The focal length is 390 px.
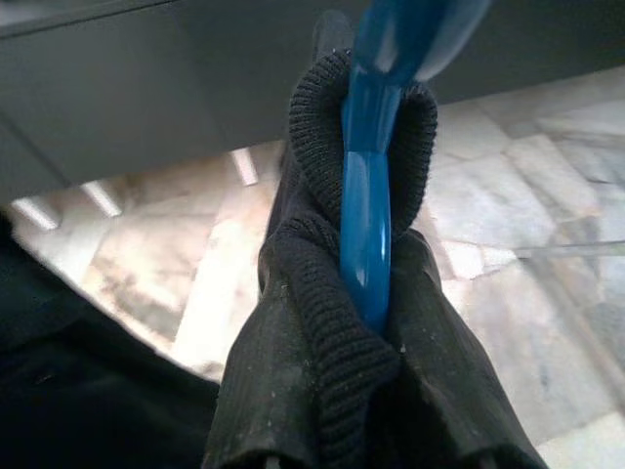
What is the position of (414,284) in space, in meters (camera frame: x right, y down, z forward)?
(0.019, 0.009, 0.072)

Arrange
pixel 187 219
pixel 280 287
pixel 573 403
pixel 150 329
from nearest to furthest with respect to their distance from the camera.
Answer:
pixel 280 287
pixel 573 403
pixel 150 329
pixel 187 219

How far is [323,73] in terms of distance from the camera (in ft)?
0.265

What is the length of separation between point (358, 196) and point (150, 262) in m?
0.998

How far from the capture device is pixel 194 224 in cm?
102.1

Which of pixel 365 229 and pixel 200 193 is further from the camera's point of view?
pixel 200 193

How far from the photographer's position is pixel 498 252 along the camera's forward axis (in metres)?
0.869

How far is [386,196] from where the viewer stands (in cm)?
7.3

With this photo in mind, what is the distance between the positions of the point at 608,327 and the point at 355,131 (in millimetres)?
905

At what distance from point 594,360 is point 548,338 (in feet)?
0.260

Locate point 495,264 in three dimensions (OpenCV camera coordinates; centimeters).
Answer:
(40.1, 5.9, 85.5)

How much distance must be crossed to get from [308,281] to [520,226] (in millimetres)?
967

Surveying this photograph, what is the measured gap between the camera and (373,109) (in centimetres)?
6.8

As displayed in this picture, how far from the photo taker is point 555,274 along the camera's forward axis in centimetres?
82.8

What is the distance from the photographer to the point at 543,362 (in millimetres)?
729

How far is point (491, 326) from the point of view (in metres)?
0.777

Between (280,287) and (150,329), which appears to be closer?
(280,287)

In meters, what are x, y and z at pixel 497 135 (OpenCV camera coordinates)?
(0.510, -0.281, 1.074)

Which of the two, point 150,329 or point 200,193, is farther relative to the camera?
point 200,193

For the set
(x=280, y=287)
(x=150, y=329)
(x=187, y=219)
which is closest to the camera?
(x=280, y=287)

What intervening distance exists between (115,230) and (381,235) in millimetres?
1126

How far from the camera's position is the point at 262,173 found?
1.089m

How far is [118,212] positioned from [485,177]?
99.2 centimetres
